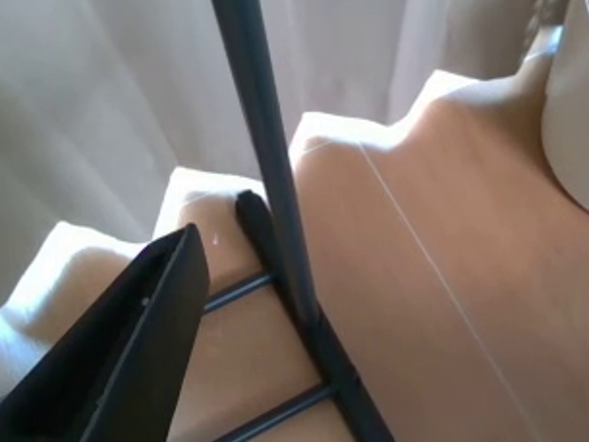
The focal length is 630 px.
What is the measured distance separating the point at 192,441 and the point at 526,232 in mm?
504

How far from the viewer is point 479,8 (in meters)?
0.80

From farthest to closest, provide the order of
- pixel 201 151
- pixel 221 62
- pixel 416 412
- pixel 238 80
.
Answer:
pixel 201 151
pixel 416 412
pixel 221 62
pixel 238 80

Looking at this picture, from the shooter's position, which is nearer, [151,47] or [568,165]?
[151,47]

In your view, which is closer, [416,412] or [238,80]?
[238,80]

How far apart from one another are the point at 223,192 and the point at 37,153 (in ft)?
0.91

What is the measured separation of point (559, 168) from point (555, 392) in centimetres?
30.2

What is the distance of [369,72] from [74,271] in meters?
0.46

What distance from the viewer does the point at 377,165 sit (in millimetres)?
902

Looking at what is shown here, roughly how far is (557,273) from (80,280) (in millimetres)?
624

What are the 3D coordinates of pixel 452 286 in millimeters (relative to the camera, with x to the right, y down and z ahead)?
(206, 85, 805)

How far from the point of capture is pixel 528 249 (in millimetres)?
818

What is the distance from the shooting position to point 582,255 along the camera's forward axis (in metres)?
0.81

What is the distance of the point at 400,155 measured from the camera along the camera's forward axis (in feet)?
2.97

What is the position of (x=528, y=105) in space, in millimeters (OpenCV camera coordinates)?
(348, -174, 922)

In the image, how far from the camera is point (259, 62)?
35.2cm

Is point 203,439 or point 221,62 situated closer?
point 221,62

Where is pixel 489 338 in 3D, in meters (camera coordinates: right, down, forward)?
(0.245, 0.148, 0.768)

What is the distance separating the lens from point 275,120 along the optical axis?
15.70 inches

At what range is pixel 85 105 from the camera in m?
0.65

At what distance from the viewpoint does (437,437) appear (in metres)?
0.72

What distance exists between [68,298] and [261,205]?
272 millimetres

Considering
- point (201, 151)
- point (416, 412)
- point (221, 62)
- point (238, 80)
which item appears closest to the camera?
point (238, 80)
